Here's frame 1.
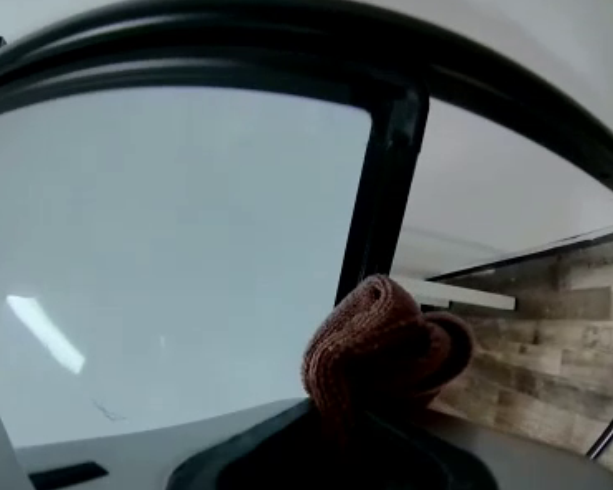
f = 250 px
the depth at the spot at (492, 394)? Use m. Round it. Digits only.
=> 0.78
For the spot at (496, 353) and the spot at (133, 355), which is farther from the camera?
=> spot at (496, 353)
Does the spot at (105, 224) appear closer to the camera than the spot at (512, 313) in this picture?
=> yes
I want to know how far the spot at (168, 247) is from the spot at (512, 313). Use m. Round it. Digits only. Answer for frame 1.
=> 1.13
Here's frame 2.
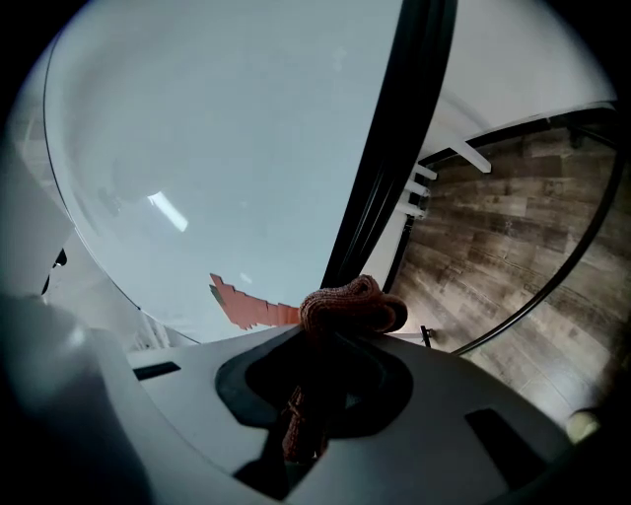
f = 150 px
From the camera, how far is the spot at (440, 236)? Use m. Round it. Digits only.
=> 0.88
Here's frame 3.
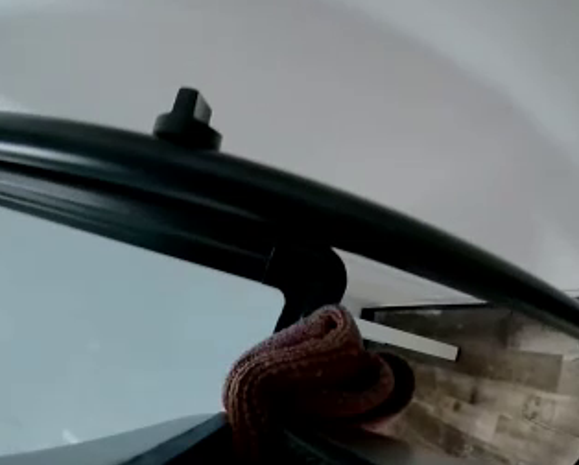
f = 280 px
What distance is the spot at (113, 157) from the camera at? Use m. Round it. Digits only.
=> 0.09
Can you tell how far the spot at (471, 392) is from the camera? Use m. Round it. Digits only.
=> 0.78
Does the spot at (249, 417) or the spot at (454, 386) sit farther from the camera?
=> spot at (454, 386)
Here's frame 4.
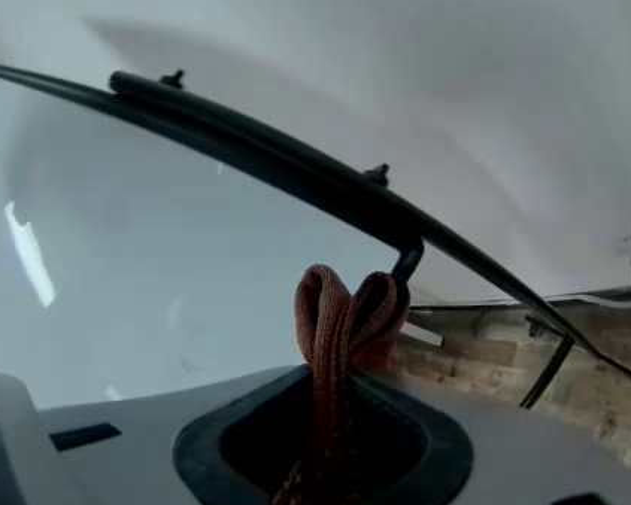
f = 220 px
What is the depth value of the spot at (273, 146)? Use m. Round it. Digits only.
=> 0.16
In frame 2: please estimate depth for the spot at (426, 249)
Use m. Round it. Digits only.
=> 1.01
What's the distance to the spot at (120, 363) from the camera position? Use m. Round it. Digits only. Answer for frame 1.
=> 0.12
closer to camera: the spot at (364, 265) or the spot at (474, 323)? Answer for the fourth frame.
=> spot at (364, 265)
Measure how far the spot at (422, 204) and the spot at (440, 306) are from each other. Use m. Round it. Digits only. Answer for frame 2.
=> 0.83
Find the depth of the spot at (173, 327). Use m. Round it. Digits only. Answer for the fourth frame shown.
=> 0.19
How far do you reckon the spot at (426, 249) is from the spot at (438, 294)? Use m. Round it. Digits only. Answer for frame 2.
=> 0.35
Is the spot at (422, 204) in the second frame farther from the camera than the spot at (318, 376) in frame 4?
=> yes
